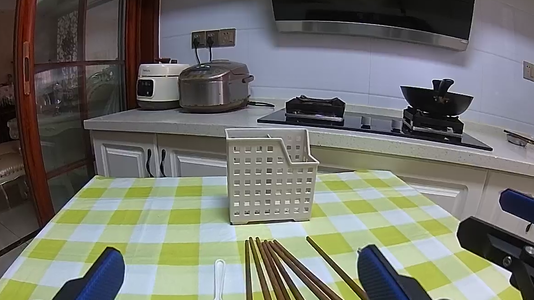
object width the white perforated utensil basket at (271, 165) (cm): 14.3
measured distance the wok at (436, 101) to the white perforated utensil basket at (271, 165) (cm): 72.5
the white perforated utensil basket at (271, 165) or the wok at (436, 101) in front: white perforated utensil basket
